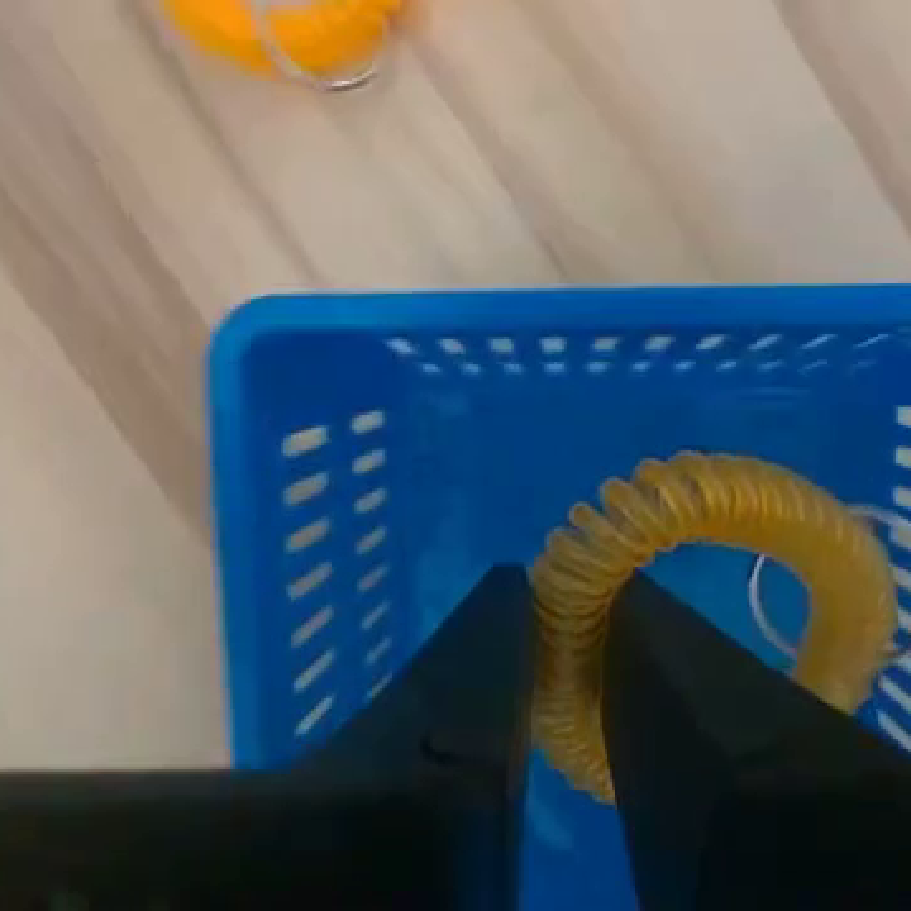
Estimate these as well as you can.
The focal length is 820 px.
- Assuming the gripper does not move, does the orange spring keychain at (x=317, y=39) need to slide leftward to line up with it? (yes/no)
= no
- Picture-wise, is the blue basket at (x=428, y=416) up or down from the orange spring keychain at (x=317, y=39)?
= down
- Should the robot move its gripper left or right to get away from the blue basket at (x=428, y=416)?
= right
